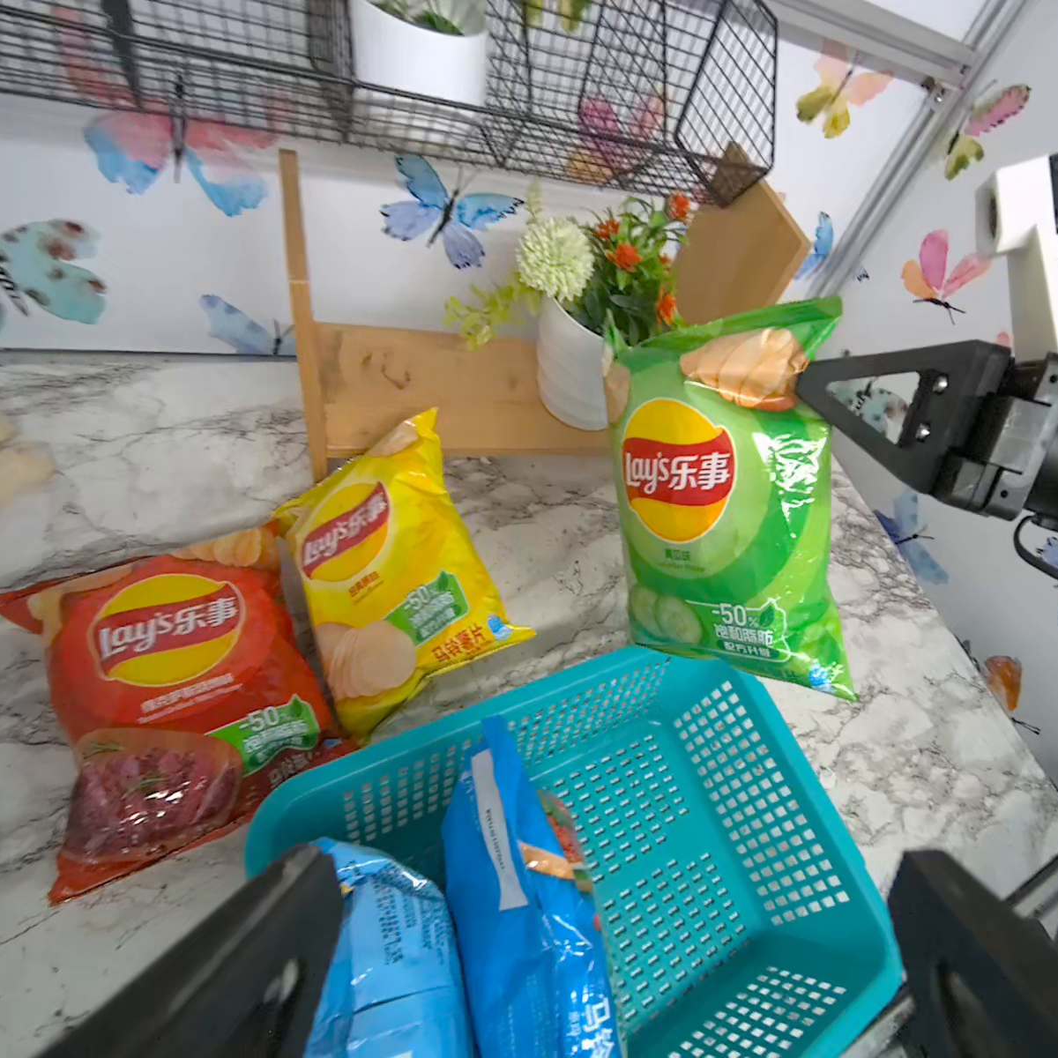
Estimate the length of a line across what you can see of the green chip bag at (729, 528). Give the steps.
True size ~ 17.1 cm
Edge pixels: (722, 320), (735, 667)
Size in pixels = sqrt((735 - 722)**2 + (667 - 320)**2) = 347 px
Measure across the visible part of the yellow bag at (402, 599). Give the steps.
True size ~ 17.1 cm
Edge pixels: (344, 466), (436, 674)
Size in pixels = sqrt((436 - 344)**2 + (674 - 466)**2) = 227 px
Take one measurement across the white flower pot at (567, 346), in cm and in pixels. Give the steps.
True size ~ 10.1 cm
Edge pixels: (572, 318), (572, 426)
Size in pixels = 426 - 318 = 108 px
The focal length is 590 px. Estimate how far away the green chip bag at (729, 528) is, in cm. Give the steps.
Depth = focal length * true size / size in pixels = 590 * 17.1 / 347 = 29.1 cm
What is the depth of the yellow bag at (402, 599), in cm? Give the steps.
Depth = focal length * true size / size in pixels = 590 * 17.1 / 227 = 44.4 cm
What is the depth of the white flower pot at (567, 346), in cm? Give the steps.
Depth = focal length * true size / size in pixels = 590 * 10.1 / 108 = 55.2 cm
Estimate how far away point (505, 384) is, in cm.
59.6
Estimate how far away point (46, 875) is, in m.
0.352
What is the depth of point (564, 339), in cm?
51.1
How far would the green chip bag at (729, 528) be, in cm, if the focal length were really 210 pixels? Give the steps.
Depth = focal length * true size / size in pixels = 210 * 17.1 / 347 = 10.3 cm
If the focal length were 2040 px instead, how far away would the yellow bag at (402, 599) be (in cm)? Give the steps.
Depth = focal length * true size / size in pixels = 2040 * 17.1 / 227 = 153.7 cm
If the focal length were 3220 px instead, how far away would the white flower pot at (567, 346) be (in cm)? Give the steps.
Depth = focal length * true size / size in pixels = 3220 * 10.1 / 108 = 301.1 cm
